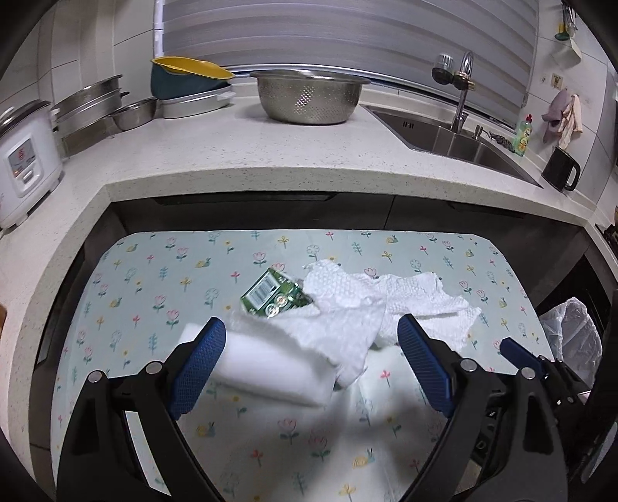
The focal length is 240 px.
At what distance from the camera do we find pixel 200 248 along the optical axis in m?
0.294

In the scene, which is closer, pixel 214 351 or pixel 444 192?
pixel 214 351

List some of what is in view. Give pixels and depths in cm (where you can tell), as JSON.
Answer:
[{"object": "white block", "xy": [270, 371]}, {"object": "stone counter", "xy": [270, 155], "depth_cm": 33.6}, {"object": "steel colander", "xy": [309, 99], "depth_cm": 40.2}, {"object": "rice cooker", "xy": [23, 162]}, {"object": "clear bag", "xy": [576, 332]}, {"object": "flowered tablecloth", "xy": [162, 294], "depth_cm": 24.1}]

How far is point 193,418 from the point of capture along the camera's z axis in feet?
0.498

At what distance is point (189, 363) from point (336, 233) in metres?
0.270

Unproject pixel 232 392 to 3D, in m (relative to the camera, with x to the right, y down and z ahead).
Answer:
(-0.068, 0.125, 0.175)

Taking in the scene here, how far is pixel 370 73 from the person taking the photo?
679mm

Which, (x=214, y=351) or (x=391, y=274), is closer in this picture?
(x=214, y=351)

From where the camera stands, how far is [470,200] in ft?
1.211

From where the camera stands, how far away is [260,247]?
0.300 metres

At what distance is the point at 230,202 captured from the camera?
34.1 cm

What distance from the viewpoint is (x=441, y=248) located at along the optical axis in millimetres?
319

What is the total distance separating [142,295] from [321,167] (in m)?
0.290

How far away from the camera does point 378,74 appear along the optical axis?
681 mm

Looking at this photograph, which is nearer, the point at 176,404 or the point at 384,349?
the point at 176,404

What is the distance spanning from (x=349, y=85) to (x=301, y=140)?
0.566 ft

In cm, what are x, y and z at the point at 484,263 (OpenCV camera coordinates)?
(27.7, 2.0, 30.2)

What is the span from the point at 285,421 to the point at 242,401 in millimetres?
41
